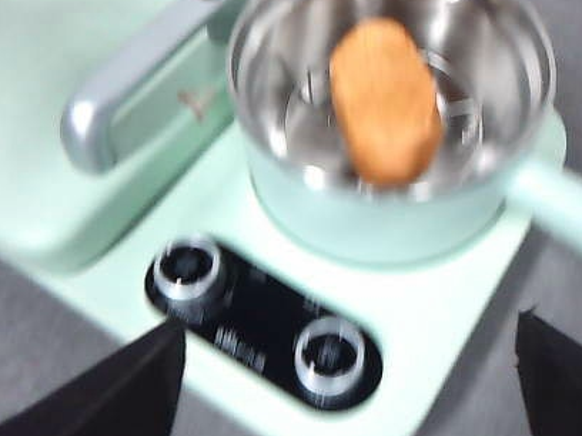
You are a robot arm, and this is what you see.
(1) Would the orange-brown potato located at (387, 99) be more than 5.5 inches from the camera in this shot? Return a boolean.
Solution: true
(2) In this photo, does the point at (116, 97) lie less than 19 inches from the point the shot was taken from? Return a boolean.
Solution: true
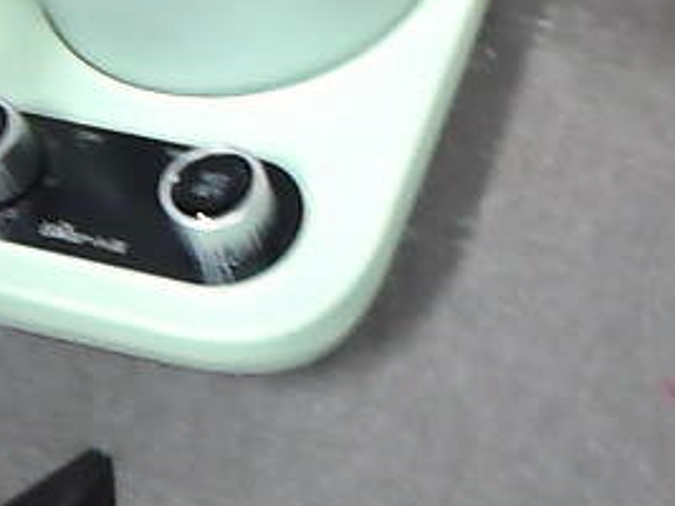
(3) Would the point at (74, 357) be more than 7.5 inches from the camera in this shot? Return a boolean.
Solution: true
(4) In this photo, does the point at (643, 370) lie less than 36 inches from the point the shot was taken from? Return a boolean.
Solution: true
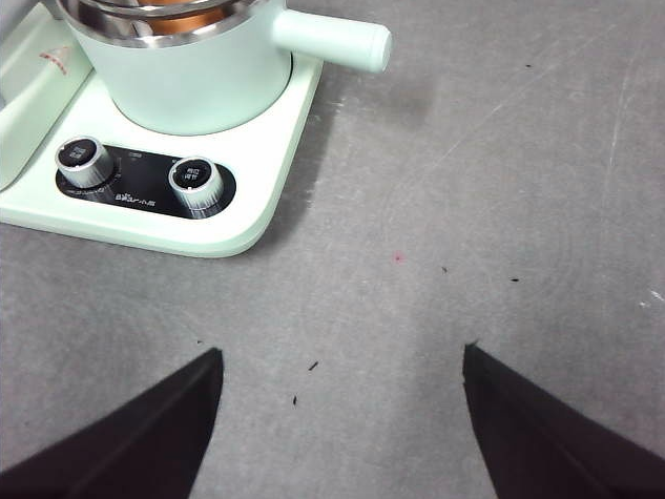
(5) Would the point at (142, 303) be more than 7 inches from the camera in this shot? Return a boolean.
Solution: true
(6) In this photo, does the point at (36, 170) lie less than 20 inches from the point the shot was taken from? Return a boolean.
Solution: true
